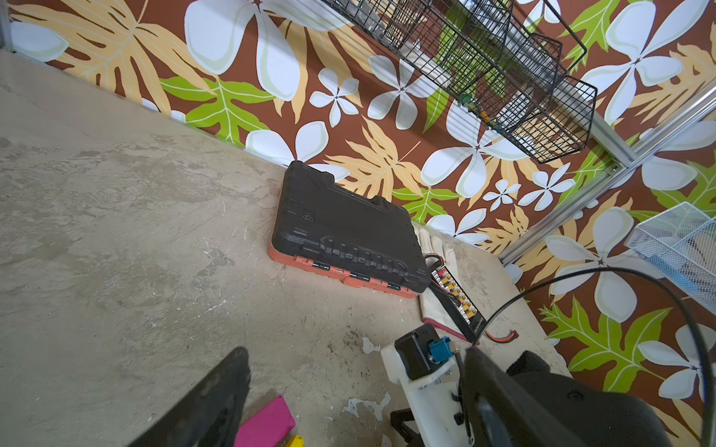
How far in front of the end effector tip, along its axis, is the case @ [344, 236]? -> 26.4 cm.
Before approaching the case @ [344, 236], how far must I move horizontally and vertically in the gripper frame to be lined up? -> Left by 1.4 cm and down by 10.0 cm.
